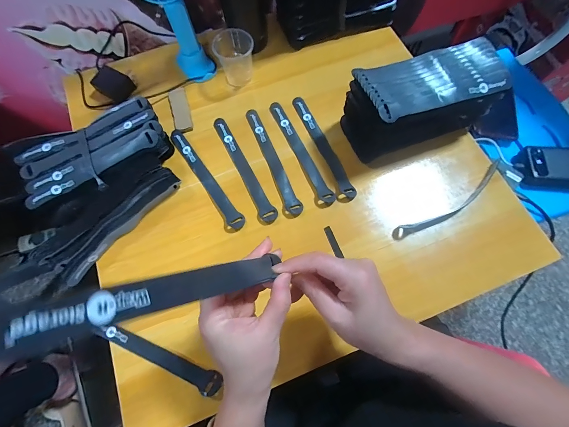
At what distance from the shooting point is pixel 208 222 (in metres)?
0.42

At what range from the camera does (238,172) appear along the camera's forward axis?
1.473ft

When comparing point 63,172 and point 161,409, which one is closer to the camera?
point 161,409

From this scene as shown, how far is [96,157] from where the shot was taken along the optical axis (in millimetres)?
422

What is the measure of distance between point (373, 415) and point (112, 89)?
635 mm

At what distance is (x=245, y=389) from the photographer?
0.23m

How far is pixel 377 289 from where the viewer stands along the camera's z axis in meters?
0.24

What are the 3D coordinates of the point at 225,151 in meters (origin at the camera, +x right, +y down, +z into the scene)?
(-0.096, -0.101, 0.464)

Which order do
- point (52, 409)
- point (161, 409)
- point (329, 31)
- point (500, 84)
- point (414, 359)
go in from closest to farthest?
point (414, 359) → point (161, 409) → point (500, 84) → point (329, 31) → point (52, 409)

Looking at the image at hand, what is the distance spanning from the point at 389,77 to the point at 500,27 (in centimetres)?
109.3

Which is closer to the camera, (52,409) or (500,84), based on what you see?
(500,84)

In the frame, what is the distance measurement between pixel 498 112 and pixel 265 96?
0.47 m

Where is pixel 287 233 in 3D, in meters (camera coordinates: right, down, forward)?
(0.004, 0.028, 0.408)

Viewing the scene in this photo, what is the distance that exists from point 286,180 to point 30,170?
0.37m

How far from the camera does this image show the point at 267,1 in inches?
23.23

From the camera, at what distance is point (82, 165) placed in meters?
0.42

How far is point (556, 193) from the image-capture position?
0.54 m

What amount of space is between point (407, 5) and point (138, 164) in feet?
2.55

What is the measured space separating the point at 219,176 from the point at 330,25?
1.166 feet

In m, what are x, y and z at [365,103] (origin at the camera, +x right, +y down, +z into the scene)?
(0.105, -0.143, 0.374)

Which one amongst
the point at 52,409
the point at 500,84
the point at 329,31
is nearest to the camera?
the point at 500,84

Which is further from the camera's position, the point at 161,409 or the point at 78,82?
the point at 78,82

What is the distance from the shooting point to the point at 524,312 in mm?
894
